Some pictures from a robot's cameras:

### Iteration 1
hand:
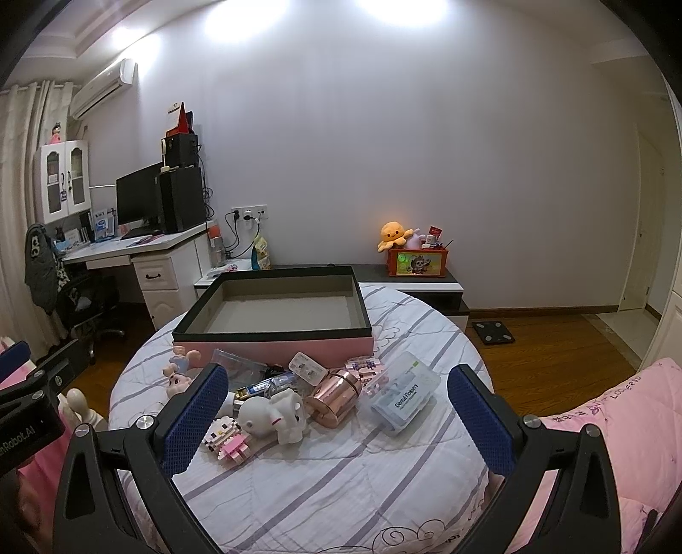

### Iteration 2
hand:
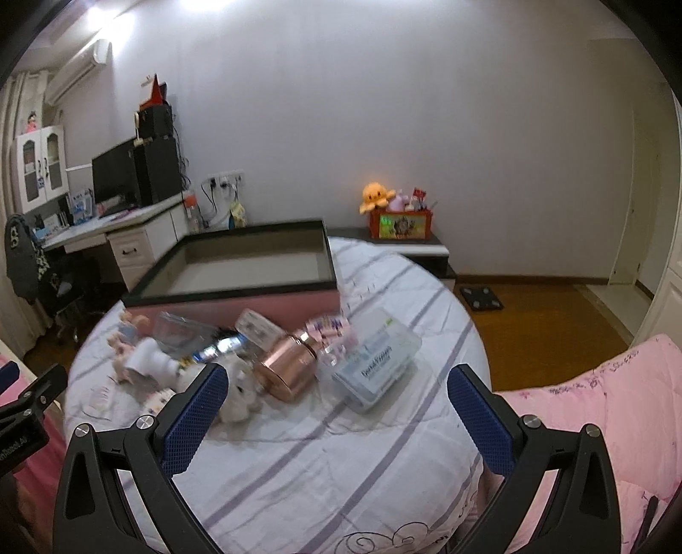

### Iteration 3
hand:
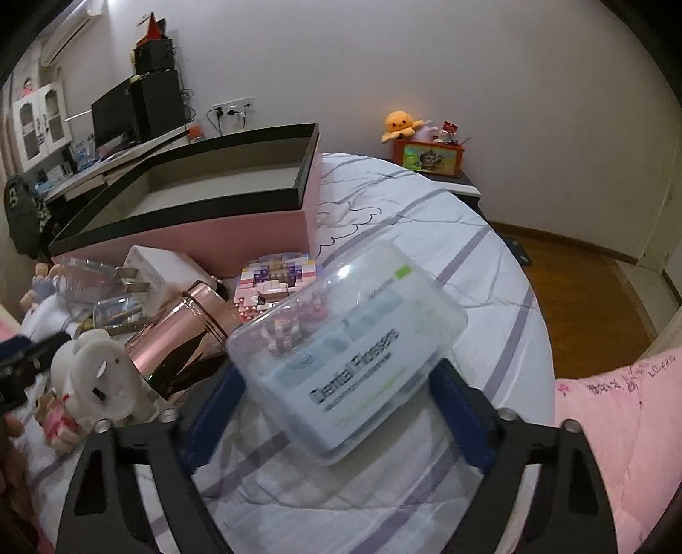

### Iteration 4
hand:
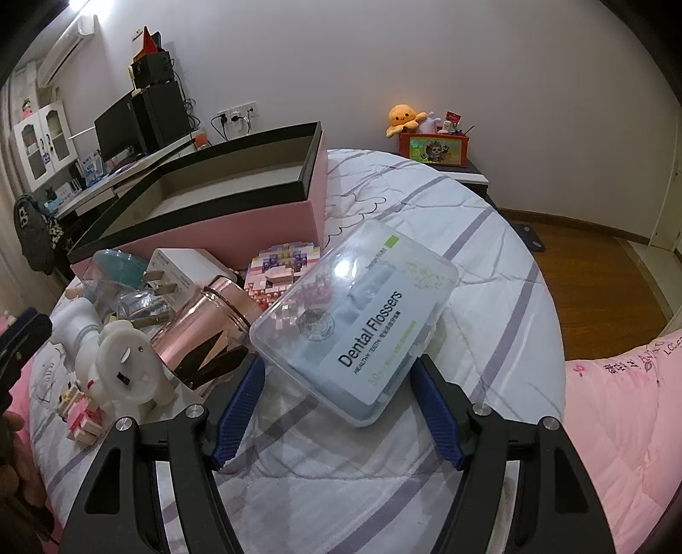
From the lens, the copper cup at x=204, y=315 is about 11.0 centimetres away.
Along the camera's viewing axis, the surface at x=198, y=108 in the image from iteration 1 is 123.6 centimetres out.
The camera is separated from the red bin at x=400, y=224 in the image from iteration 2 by 131.6 centimetres.
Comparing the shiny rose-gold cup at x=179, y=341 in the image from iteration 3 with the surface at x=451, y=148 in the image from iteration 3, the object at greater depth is the surface at x=451, y=148 in the image from iteration 3.
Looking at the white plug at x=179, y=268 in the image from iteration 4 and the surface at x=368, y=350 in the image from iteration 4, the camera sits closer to the surface at x=368, y=350 in the image from iteration 4.
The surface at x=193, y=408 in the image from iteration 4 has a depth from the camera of 7.0 centimetres.
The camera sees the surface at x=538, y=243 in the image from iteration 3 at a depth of 139.0 centimetres.
